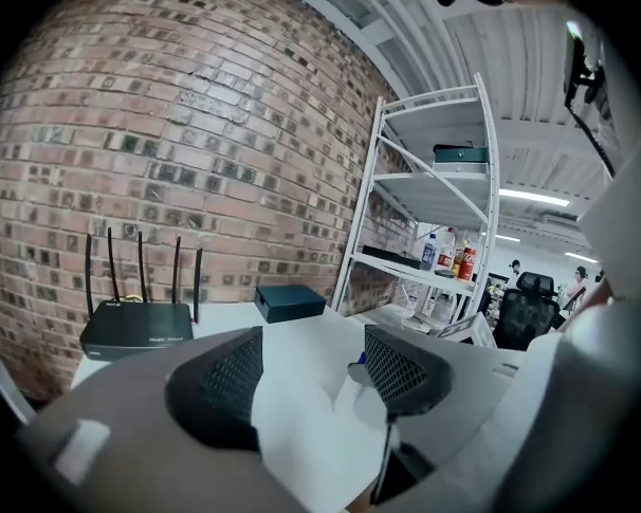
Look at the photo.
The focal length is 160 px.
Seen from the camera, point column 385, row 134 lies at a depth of 87.2 cm.
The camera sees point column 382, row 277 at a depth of 125.8 cm.
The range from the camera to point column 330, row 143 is 63.3 cm.
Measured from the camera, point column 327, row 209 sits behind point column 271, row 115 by 27.5 cm.
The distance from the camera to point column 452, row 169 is 52.1 cm.
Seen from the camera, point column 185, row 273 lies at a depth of 40.7 cm.
